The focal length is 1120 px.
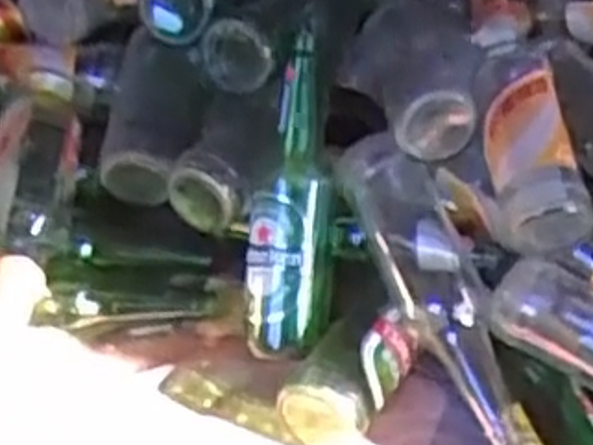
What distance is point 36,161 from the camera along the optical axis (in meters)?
1.119

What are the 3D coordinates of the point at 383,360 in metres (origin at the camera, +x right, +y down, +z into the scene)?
(0.066, 0.105, 0.844)

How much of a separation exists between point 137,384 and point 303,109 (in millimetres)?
256

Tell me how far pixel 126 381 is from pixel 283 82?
266 mm

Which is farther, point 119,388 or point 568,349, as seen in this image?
point 119,388

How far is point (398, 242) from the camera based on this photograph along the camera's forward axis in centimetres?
90.1

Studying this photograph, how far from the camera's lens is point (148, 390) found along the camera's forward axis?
2.907 ft

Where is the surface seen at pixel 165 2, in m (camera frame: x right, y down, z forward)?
(-0.100, -0.169, 0.889)

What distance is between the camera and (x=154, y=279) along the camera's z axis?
95.6 cm

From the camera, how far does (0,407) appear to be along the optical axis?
890 mm

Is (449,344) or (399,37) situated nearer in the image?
(449,344)

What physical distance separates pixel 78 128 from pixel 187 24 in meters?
0.136

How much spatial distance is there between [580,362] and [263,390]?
0.822 feet

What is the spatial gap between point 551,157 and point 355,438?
25.6 centimetres

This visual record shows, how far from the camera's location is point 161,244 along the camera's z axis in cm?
99.4

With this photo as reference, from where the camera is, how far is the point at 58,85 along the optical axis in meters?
0.966

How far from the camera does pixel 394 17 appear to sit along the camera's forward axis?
3.083 ft

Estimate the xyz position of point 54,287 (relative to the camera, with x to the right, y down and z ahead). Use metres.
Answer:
(-0.193, 0.052, 0.924)

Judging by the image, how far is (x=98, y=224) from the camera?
1.001 metres

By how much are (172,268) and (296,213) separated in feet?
0.527

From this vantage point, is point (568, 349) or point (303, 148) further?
point (303, 148)
